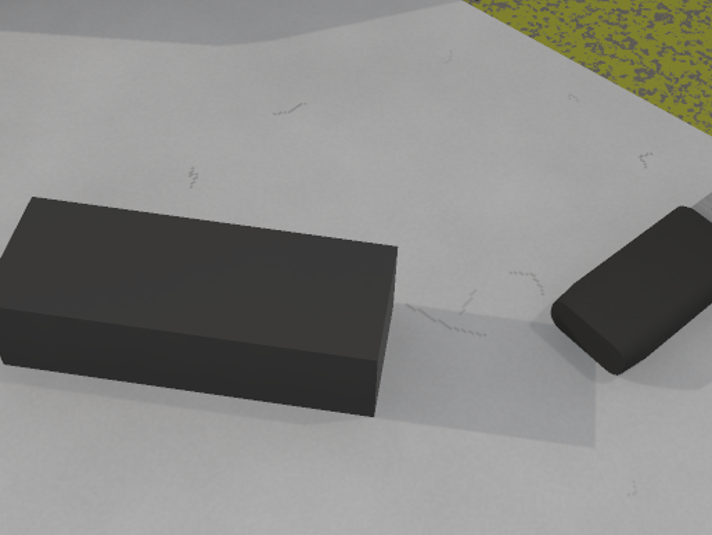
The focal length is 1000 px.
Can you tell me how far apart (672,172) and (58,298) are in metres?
0.124

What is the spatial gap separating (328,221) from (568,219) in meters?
0.047

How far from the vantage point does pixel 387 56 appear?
0.742ft

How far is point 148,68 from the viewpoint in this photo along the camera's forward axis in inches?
8.72

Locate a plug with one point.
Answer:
(658,282)

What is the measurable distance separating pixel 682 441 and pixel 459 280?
0.160ft

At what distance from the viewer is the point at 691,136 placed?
8.34 inches

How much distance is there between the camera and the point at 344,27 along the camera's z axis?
23.2 cm

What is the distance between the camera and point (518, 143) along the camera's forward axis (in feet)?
0.687

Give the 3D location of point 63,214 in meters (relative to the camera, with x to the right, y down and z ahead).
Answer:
(-0.049, -0.009, 0.172)

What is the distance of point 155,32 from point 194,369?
9.7 cm

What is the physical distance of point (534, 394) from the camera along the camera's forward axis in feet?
0.561

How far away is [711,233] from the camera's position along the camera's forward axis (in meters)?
0.184

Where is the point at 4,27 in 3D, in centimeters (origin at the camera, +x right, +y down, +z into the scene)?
(-7.9, -5.4, 22.9)

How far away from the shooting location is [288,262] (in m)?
0.166

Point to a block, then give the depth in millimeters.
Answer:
[194,305], 160 millimeters
